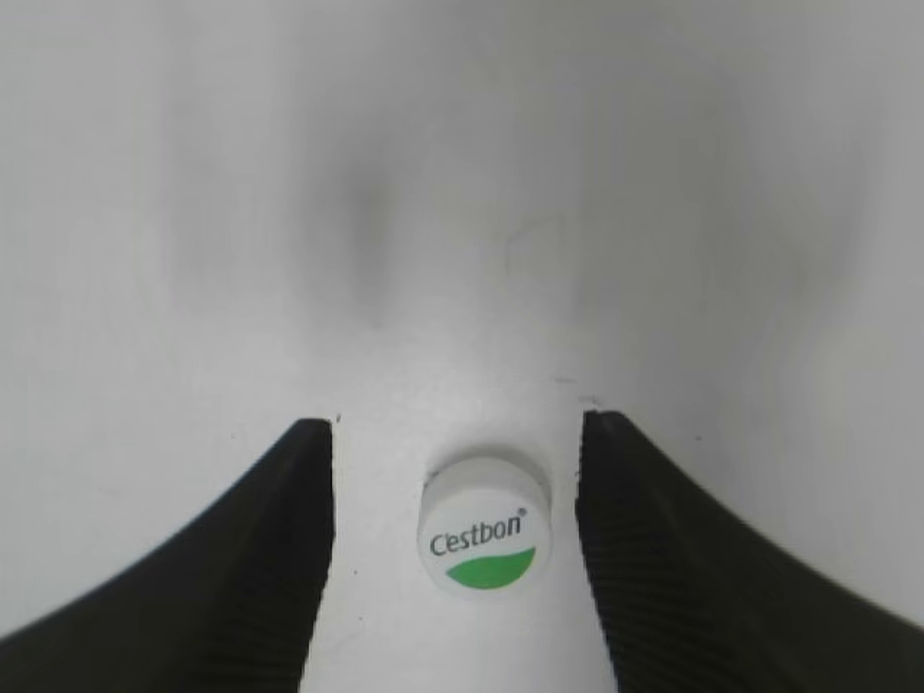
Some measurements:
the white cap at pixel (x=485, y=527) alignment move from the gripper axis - right by 0.2 inches; down by 1.2 inches
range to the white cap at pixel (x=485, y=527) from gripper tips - 1.5 inches
